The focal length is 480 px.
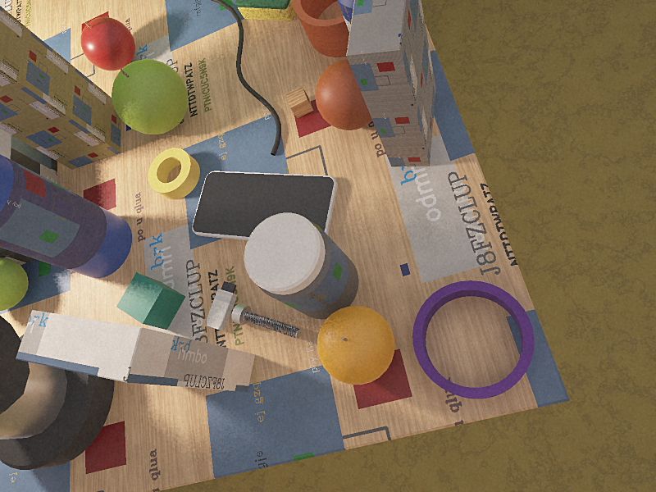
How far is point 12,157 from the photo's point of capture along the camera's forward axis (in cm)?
55.1

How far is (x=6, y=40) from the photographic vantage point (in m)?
0.46

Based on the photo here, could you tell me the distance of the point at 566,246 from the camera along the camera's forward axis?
105.1 centimetres

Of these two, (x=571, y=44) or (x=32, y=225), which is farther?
(x=571, y=44)

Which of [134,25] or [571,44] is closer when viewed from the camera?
[134,25]

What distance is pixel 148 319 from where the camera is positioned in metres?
0.46

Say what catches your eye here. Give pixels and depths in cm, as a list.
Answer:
- ball (341, 97): 44.1 cm
- plug (221, 307): 46.9 cm
- cube (299, 102): 50.5 cm

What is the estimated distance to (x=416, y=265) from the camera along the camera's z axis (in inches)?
16.99

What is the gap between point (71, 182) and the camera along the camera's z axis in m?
0.60

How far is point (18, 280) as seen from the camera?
53.9 cm

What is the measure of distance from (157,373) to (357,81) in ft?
0.81

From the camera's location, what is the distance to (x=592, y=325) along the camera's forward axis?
988 mm

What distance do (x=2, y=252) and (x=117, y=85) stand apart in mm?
232

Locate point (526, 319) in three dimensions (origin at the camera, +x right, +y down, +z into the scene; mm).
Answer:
(152, 56, 367)

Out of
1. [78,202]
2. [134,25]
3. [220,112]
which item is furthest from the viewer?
[134,25]

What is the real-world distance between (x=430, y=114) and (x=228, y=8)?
322mm

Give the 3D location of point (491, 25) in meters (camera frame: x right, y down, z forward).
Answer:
(0.438, -0.590, 1.284)

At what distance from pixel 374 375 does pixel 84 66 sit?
590 mm
